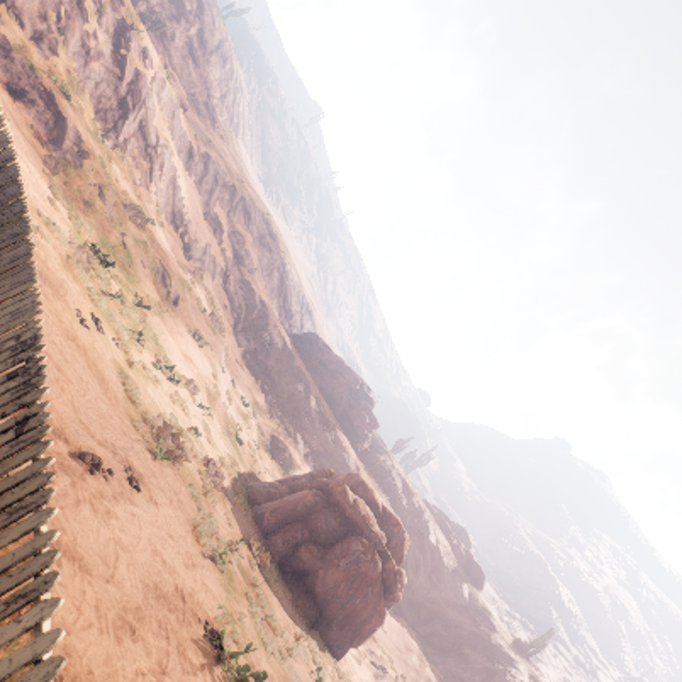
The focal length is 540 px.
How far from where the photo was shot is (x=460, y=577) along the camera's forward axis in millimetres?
54366

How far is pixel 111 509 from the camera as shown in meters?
8.59

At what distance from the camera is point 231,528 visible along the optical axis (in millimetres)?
17492

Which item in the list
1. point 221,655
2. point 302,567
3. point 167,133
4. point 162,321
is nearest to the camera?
point 221,655

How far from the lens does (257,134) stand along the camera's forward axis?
261 ft

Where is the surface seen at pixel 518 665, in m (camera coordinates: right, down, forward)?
(16.08, 29.28, 47.16)

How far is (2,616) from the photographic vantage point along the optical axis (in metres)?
4.47

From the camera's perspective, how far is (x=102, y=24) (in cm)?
3274

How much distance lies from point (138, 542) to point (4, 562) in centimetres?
429

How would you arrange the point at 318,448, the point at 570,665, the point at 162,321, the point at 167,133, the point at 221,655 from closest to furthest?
the point at 221,655 < the point at 162,321 < the point at 167,133 < the point at 318,448 < the point at 570,665

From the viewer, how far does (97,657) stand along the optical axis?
609 centimetres

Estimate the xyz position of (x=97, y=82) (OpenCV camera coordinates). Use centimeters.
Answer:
(-1318, -1419, 3150)

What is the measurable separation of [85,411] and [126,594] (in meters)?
4.55

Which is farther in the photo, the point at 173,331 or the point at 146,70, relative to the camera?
the point at 146,70

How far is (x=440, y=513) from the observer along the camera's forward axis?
61.8m

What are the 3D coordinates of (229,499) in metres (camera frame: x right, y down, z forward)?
(-3.88, 5.72, 19.92)

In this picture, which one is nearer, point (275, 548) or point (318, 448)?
point (275, 548)

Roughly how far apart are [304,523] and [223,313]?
983 inches

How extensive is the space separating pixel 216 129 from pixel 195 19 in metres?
12.2

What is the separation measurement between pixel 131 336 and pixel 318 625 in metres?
13.2

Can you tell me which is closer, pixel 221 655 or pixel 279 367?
pixel 221 655

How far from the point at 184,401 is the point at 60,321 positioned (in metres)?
8.92

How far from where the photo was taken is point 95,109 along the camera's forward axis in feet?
103
